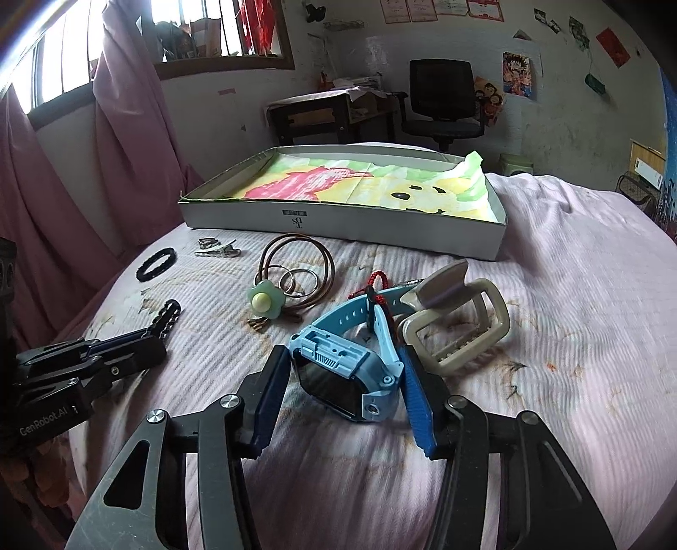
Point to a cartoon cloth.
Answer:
[423, 200]

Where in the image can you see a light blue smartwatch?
(342,376)

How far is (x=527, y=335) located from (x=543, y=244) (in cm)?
17.3

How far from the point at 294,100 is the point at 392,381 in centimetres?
116.1

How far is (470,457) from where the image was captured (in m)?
0.048

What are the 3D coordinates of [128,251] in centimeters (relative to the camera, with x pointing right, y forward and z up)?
(-58.1, 53.3, 9.3)

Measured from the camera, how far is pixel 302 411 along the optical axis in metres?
0.109

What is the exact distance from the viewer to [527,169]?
49.97 inches

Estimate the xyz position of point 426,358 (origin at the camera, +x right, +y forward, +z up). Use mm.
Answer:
(43, 121, -37)

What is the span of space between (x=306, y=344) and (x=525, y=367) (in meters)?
0.123

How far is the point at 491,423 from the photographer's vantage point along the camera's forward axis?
0.064m

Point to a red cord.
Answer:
[376,283]

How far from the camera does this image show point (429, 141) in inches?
69.93

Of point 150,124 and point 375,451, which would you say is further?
point 150,124

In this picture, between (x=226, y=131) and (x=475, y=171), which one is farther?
(x=226, y=131)

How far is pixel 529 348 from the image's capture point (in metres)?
0.124

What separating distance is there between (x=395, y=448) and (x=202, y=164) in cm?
97.1

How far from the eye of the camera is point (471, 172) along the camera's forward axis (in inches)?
12.27

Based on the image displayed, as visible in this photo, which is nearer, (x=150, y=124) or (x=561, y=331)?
(x=561, y=331)

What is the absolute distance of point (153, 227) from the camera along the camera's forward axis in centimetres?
53.9
